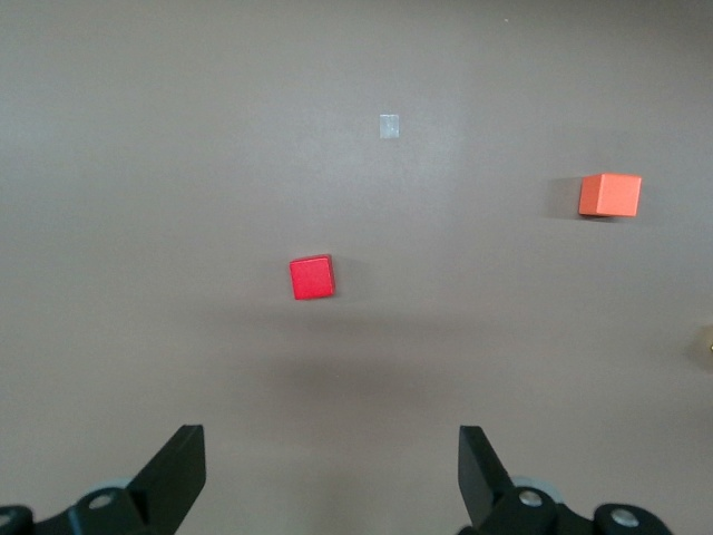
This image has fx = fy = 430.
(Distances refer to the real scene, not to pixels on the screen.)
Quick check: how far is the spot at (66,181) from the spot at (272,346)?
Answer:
around 35.4 cm
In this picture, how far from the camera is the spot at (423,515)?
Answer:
around 63.3 cm
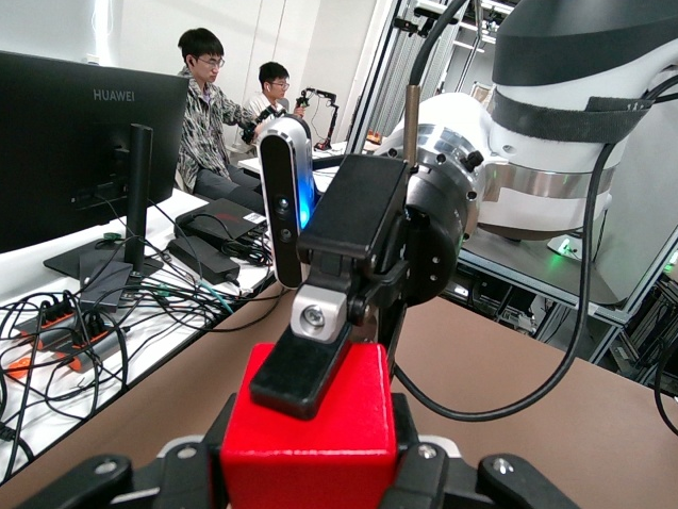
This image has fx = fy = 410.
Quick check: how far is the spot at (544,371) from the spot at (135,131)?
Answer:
around 114.5 cm
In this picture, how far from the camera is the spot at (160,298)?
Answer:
around 86.6 cm
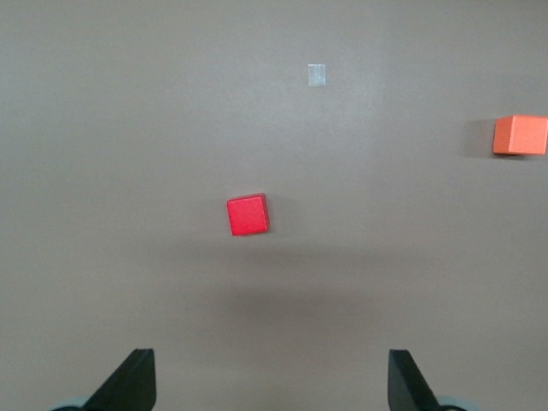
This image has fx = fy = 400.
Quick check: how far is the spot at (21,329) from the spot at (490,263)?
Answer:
around 72.8 cm
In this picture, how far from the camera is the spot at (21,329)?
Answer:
around 63.6 cm
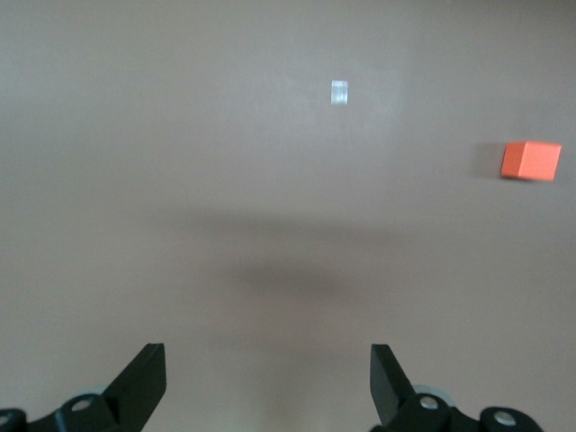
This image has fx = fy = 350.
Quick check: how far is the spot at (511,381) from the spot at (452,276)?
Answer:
around 22.3 cm
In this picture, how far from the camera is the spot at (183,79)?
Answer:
around 52.7 cm
